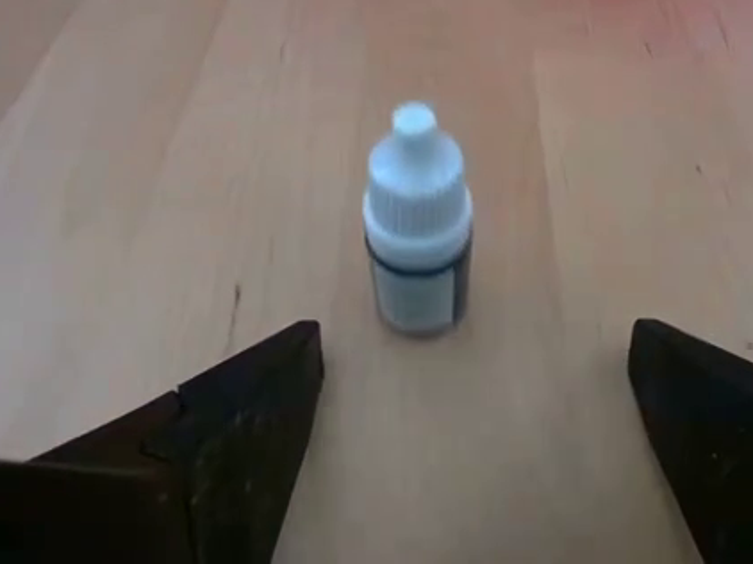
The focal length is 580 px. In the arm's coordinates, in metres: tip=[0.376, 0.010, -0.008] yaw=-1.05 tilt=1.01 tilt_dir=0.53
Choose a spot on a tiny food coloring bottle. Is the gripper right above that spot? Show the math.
Tiny food coloring bottle: at (418, 227)
Where the gripper would land: (481, 350)
Error right in the image ≈ -0.011 m
Error up in the image ≈ 0.004 m
Image right, in the arm's axes = (cos(yaw), sin(yaw)) = (cos(-1.05), sin(-1.05)) = (0.498, -0.867)
Image up, in the arm's axes = (-sin(yaw), cos(yaw)) = (0.867, 0.498)
Move = error right × image right + error up × image up = -0.011 × (0.498, -0.867) + 0.004 × (0.867, 0.498) = (-0.002, 0.012) m
Goal = tip + move = (0.376, 0.010) + (-0.002, 0.012) = (0.374, 0.022) m
Length of the move = √((-0.002)² + 0.012²) = 0.012 m
Lined up (within 0.02 m)? 0.012 < 0.02, so yes
